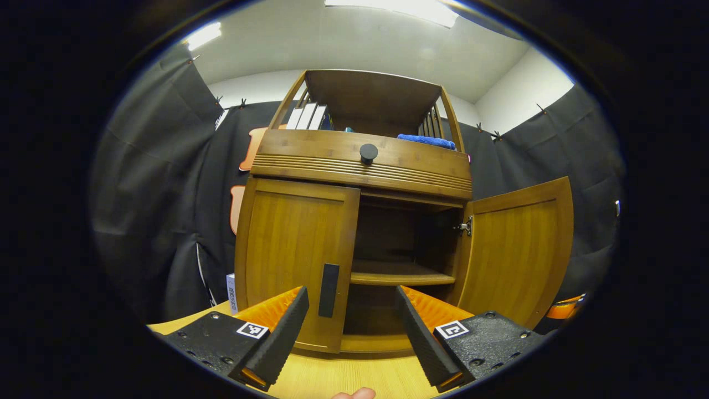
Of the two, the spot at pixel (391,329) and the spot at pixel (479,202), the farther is the spot at pixel (391,329).
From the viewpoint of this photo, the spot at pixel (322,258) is 36.1 centimetres away.
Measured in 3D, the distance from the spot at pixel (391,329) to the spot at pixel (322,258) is 44.3 centimetres.
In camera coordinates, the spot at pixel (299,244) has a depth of 36.5 centimetres.
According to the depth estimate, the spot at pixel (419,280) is 37.8 centimetres from the camera.
